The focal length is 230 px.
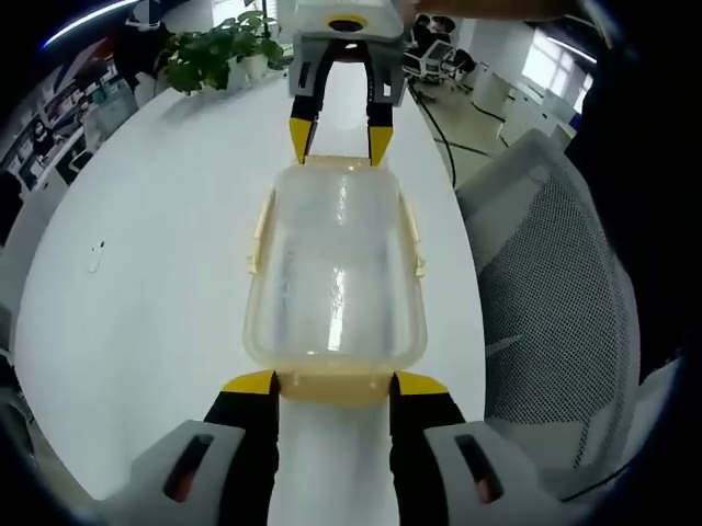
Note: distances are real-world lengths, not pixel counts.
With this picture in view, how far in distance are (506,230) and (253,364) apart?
1.118 ft

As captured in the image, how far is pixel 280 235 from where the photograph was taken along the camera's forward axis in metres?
0.20

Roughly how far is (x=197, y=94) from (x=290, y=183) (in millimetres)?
780

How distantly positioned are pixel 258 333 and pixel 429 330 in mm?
163

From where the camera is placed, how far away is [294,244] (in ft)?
0.65

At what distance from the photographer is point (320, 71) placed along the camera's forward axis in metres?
0.15

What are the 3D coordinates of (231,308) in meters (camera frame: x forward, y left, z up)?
(0.217, 0.117, -0.045)

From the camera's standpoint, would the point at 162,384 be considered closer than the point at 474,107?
Yes

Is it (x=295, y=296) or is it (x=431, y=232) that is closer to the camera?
(x=295, y=296)

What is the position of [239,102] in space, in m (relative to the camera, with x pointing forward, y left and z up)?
(0.456, 0.280, 0.431)

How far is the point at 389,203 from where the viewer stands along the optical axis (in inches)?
8.54

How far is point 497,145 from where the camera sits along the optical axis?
206.0 cm

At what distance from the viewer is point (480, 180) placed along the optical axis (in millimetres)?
285

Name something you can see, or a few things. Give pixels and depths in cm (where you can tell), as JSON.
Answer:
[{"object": "yellow end latch", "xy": [335, 386], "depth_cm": 10.8}, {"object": "potted plant", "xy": [214, 55]}, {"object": "grey mesh chair", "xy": [559, 284]}, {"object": "clear container", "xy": [335, 273]}]

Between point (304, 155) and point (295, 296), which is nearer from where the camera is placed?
point (295, 296)

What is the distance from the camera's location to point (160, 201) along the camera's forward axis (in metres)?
0.28

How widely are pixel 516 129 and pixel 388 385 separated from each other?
10.218 ft

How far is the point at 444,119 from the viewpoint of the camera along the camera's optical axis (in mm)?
2159
